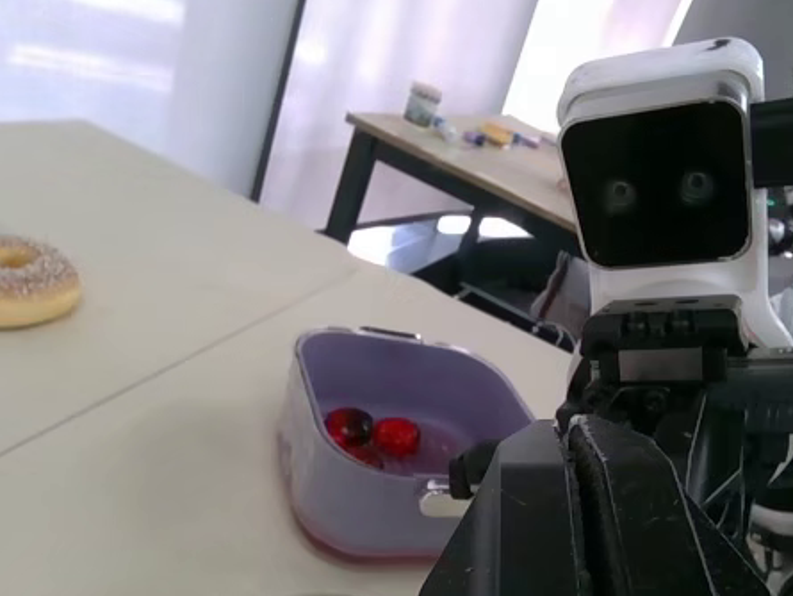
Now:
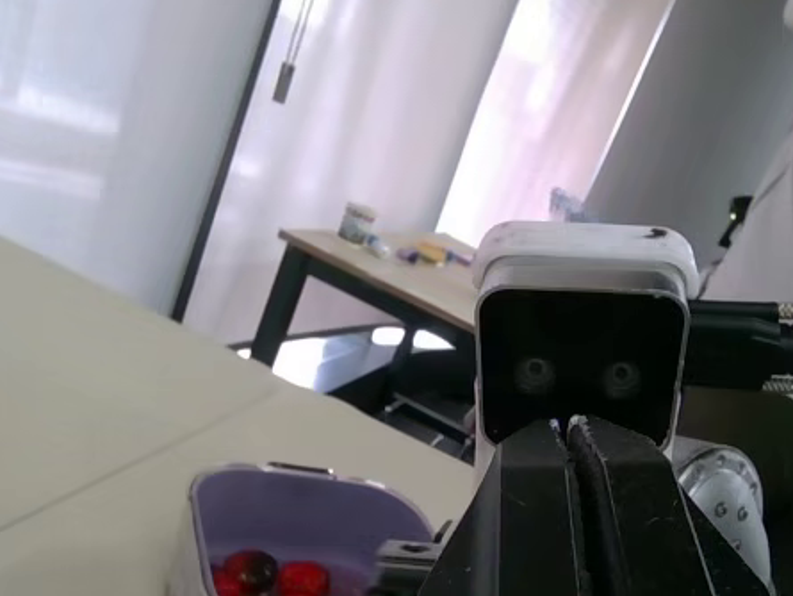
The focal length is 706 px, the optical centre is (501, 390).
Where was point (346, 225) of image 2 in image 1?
[412, 107]
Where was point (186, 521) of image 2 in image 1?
[296, 374]
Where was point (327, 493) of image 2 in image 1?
[416, 356]
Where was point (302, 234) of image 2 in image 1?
[368, 118]
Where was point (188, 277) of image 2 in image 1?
[260, 165]
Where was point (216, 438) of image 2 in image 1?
[307, 310]
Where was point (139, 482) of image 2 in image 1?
[244, 348]
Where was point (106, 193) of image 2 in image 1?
[179, 79]
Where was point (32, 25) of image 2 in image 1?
out of view
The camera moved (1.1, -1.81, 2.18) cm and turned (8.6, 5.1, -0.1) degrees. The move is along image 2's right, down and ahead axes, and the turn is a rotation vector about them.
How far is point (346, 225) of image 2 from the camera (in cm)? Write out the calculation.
Match in image 1: (412, 107)
Lens distortion: small
Without the rotation = (412, 107) rotated by (-8.6, -5.1, 0.1) degrees = (353, 220)
Disparity in x = 353 − 346 = 7 px, too small to triangulate
Depth by eye ≈ 154.0 cm
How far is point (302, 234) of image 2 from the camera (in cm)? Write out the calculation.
Match in image 1: (368, 118)
Lens distortion: small
Without the rotation = (368, 118) rotated by (-8.6, -5.1, 0.1) degrees = (309, 229)
Disparity in x = 309 − 302 = 7 px, too small to triangulate
Depth by eye ≈ 143.8 cm
